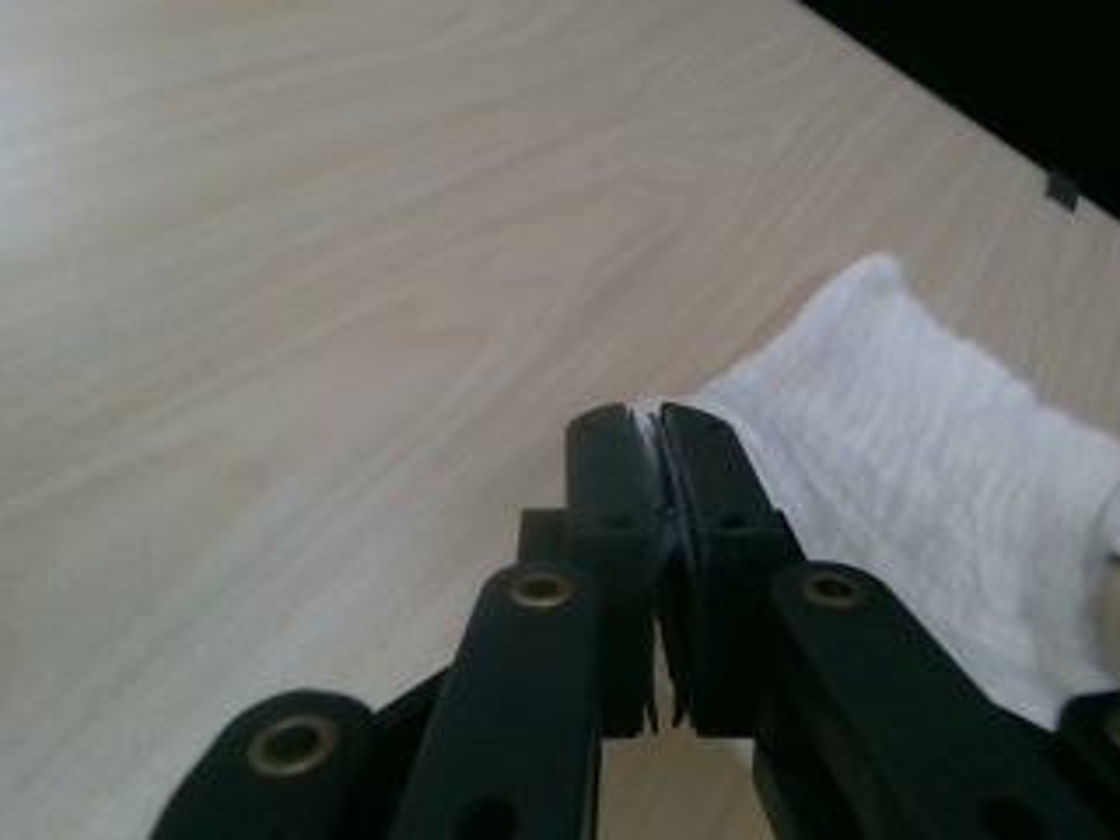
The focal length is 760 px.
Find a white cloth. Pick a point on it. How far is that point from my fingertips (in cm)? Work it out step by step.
Where the fingertips would meet: at (635, 470), depth: about 11.4 cm
White cloth: at (943, 484), depth: about 26.6 cm
Ahead = object depth - fingertip depth = 26.6 - 11.4 = 15.2 cm
Right of the fingertips: about 12.1 cm
Down from the fingertips: about 1.5 cm
Total distance = sqrt(ahead^2 + right^2 + down^2) = sqrt(15.2^2 + 12.1^2 + 1.5^2) = 19.5 cm
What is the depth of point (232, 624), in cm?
16.2
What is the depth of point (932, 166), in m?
0.440
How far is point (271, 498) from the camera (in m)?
0.181
